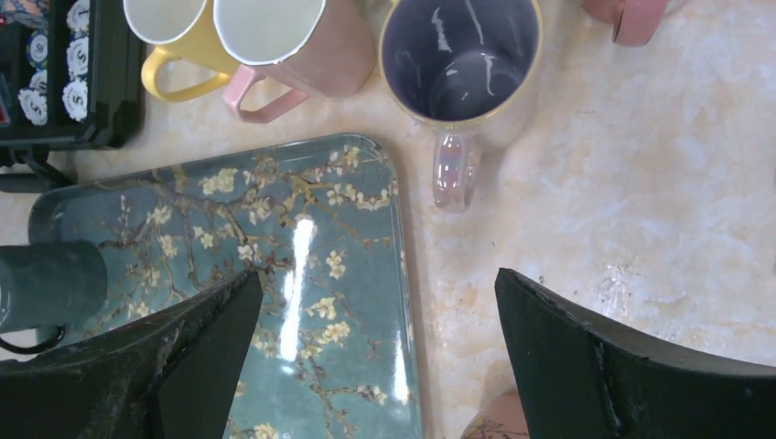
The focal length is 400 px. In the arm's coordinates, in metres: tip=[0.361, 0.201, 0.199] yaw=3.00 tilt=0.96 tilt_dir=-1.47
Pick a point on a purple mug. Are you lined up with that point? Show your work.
Purple mug: at (460, 57)
Where the gripper would land if lowered straight down: (452, 259)
Gap right in the image ≈ 0.011 m
Gap up in the image ≈ 0.156 m
Image right, in the arm's axes = (cos(yaw), sin(yaw)) = (cos(3.00), sin(3.00)) = (-0.990, 0.141)
Image up, in the arm's axes = (-sin(yaw), cos(yaw)) = (-0.141, -0.990)
Move = gap right × image right + gap up × image up = 0.011 × (-0.990, 0.141) + 0.156 × (-0.141, -0.990) = (-0.033, -0.153) m
New position = tip + move = (0.361, 0.201) + (-0.033, -0.153) = (0.328, 0.048) m
Length of the move = √((-0.033)² + (-0.153)²) = 0.157 m
Lined up (within 0.02 m)? 0.157 ≥ 0.02, so no
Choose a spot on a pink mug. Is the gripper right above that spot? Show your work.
Pink mug: at (303, 47)
Where the gripper would land if lowered straight down: (452, 259)
Gap right in the image ≈ -0.071 m
Gap up in the image ≈ 0.130 m
Image right, in the arm's axes = (cos(yaw), sin(yaw)) = (cos(3.00), sin(3.00)) = (-0.990, 0.141)
Image up, in the arm's axes = (-sin(yaw), cos(yaw)) = (-0.141, -0.990)
Move = gap right × image right + gap up × image up = -0.071 × (-0.990, 0.141) + 0.130 × (-0.141, -0.990) = (0.052, -0.139) m
New position = tip + move = (0.361, 0.201) + (0.052, -0.139) = (0.413, 0.062) m
Length of the move = √(0.052² + (-0.139)²) = 0.148 m
Lined up (within 0.02 m)? 0.148 ≥ 0.02, so no
